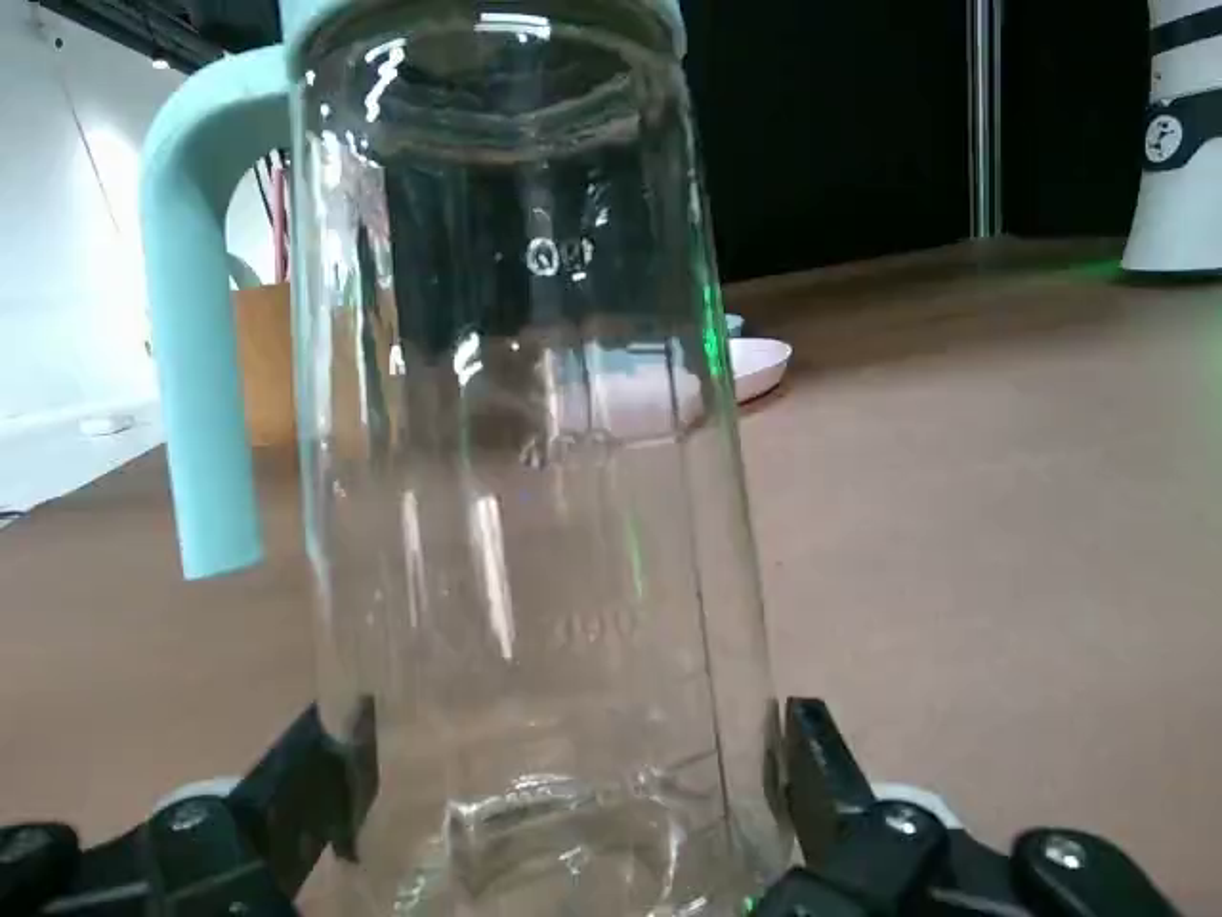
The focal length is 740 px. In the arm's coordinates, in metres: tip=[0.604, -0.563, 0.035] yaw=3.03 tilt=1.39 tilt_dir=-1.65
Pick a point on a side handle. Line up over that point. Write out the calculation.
Side handle: pixel (193, 323)
Spot straight below the gripper: (575, 709)
Error right in the picture ≈ -0.066 m
Error up in the picture ≈ 0.023 m
Picture right, in the arm's axes = (cos(yaw), sin(yaw)) = (cos(3.03), sin(3.03)) = (-0.994, 0.111)
Picture up, in the arm's axes = (-sin(yaw), cos(yaw)) = (-0.111, -0.994)
Move = error right * picture right + error up * picture up = -0.066 * (-0.994, 0.111) + 0.023 * (-0.111, -0.994) = (0.063, -0.030) m
Goal = tip + move = (0.604, -0.563) + (0.063, -0.030) = (0.667, -0.593) m
Distance to move = sqrt(0.063^2 + (-0.030)^2) = 0.070 m
Already lined up (within 0.02 m)? 0.070 >= 0.02, so no
